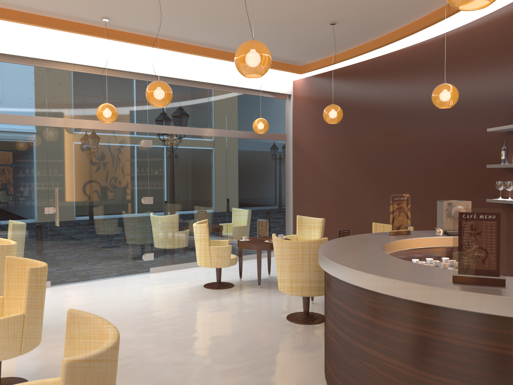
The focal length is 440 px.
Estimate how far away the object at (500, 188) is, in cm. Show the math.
Opposite edges: (500, 181), (499, 199)
True size ≈ 22.9 cm
Size in pixels = √((500 − 499)² + (199 − 181)²) = 18 px
Depth = focal length × true size / size in pixels = 440 × 22.9 / 18 = 559.8 cm
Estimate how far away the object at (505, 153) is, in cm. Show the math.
Opposite edges: (504, 140), (504, 164)
True size ≈ 28.9 cm
Size in pixels = 164 − 140 = 24 px
Depth = focal length × true size / size in pixels = 440 × 28.9 / 24 = 529.8 cm
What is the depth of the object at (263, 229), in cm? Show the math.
Opposite edges: (262, 219), (262, 237)
True size ≈ 29.6 cm
Size in pixels = 237 − 219 = 18 px
Depth = focal length × true size / size in pixels = 440 × 29.6 / 18 = 723.6 cm
